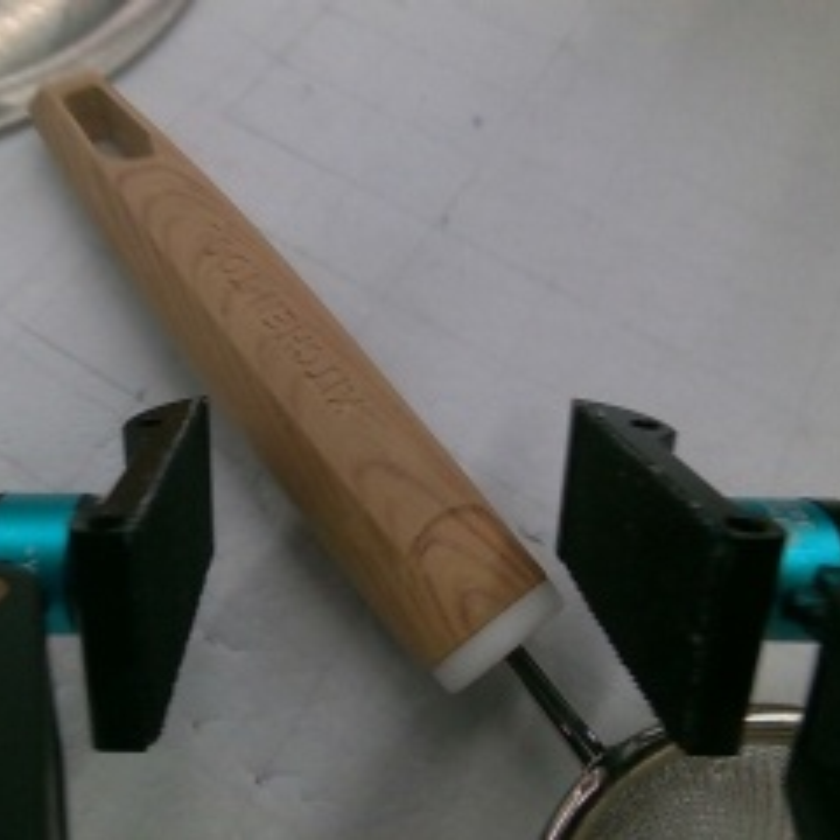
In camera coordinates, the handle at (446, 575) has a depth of four inches.
